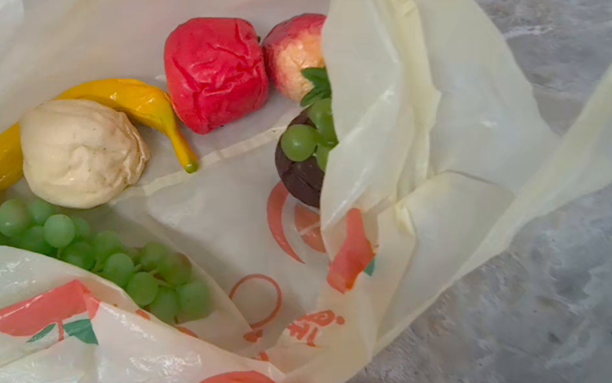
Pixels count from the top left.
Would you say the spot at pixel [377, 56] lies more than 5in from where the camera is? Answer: yep
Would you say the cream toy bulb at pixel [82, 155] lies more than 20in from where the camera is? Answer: nope
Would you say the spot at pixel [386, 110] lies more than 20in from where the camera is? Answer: nope
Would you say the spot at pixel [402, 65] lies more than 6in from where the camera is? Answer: yep
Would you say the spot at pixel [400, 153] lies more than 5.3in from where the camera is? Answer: yep
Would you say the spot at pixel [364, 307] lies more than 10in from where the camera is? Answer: nope
